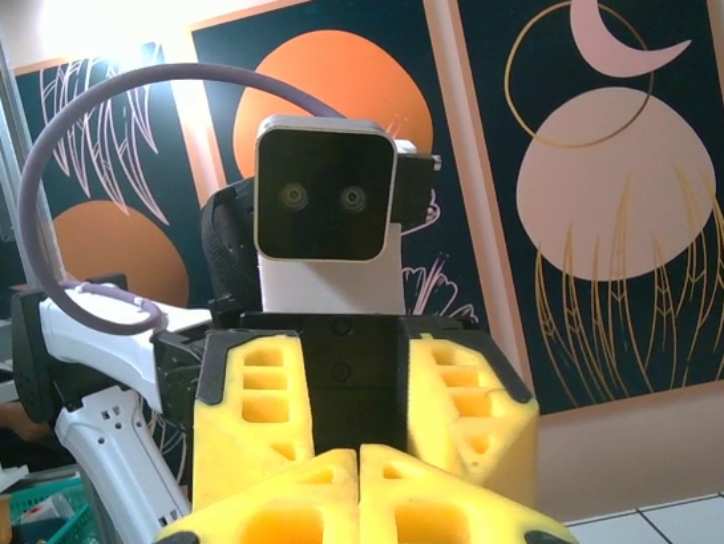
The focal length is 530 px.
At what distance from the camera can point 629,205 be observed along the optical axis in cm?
70.5

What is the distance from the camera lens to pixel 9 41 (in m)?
0.70

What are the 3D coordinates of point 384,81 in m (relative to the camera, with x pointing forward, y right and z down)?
(0.691, 0.029, -0.248)

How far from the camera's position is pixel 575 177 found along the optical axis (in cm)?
70.3

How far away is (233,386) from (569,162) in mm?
677

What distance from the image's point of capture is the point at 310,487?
7.4 centimetres

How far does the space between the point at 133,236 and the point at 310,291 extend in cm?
61.8

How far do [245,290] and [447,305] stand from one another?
0.50 meters

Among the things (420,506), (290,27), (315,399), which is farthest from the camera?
(290,27)

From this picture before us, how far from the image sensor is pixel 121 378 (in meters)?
0.36

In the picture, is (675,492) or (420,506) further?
(675,492)

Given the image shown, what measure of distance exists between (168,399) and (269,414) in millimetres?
218

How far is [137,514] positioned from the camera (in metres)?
0.42

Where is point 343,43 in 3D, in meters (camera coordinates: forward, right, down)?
(0.687, -0.025, -0.297)

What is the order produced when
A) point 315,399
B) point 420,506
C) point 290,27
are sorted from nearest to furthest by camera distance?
point 420,506, point 315,399, point 290,27

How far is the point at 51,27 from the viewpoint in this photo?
698mm

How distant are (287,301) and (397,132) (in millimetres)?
557

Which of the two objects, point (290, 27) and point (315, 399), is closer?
point (315, 399)

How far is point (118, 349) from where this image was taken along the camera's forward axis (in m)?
0.36

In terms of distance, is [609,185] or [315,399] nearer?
[315,399]

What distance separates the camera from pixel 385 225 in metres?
0.17

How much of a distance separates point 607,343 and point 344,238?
64.9 centimetres

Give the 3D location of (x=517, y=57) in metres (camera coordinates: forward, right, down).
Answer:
(0.686, 0.200, -0.276)
